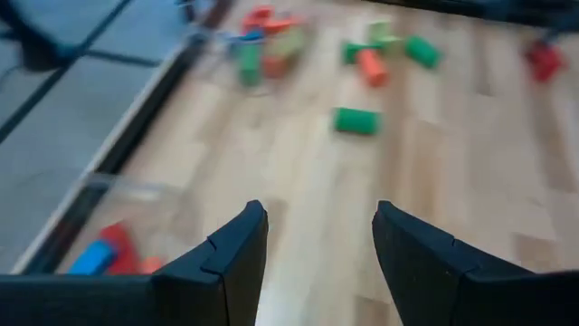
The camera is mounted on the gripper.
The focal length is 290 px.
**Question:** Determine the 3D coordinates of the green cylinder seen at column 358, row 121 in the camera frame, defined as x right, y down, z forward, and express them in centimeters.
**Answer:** (9.0, -6.0, 39.7)

